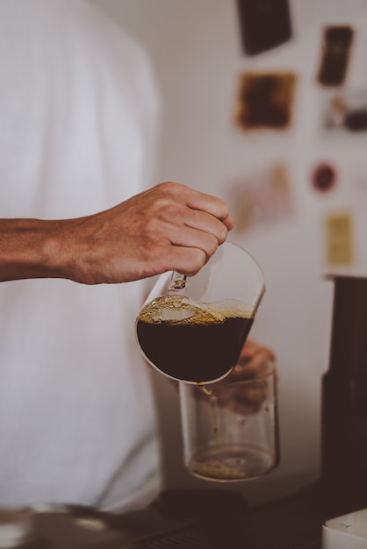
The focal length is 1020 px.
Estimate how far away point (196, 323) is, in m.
0.875
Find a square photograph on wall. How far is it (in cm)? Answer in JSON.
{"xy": [265, 101], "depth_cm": 146.9}
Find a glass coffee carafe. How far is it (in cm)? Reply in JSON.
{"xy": [201, 317], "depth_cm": 87.8}
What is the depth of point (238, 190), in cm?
150.6
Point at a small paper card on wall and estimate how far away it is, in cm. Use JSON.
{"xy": [261, 197], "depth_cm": 148.1}
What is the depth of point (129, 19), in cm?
157.2
